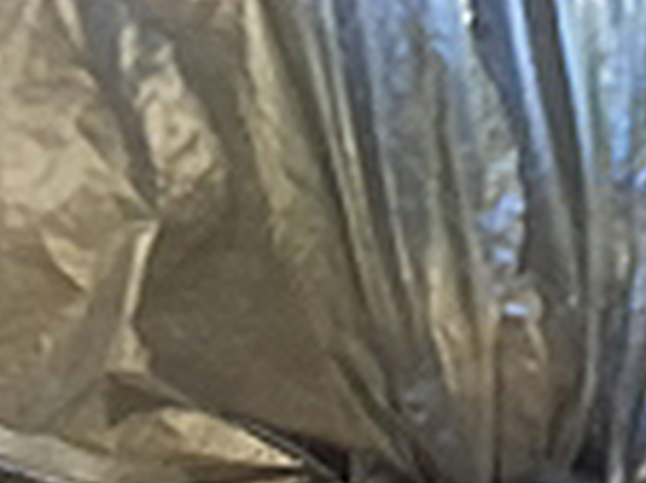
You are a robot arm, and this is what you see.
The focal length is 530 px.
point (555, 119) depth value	120 mm.
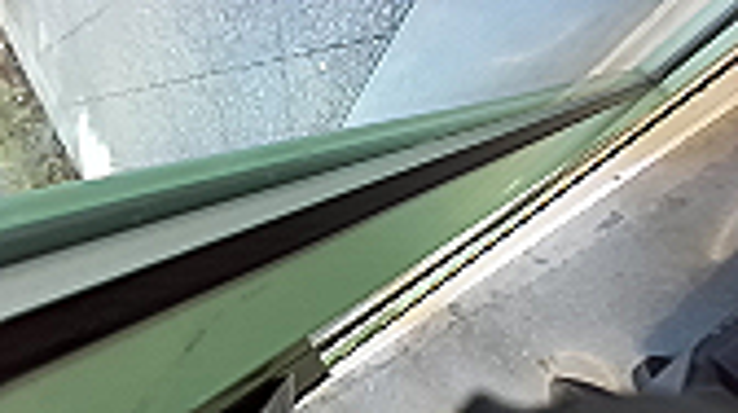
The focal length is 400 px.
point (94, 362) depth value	111 mm.
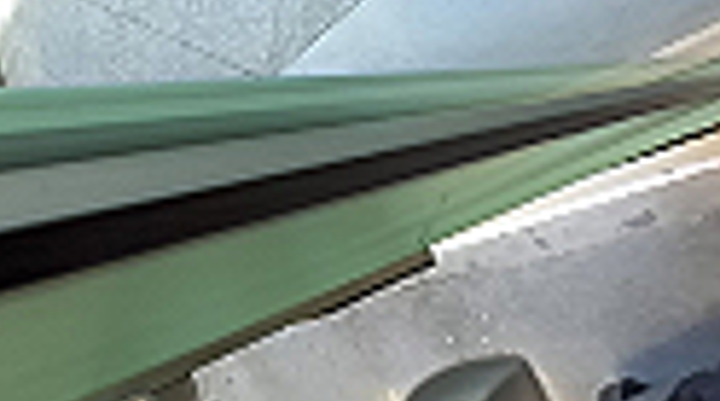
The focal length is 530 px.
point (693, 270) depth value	1010 mm.
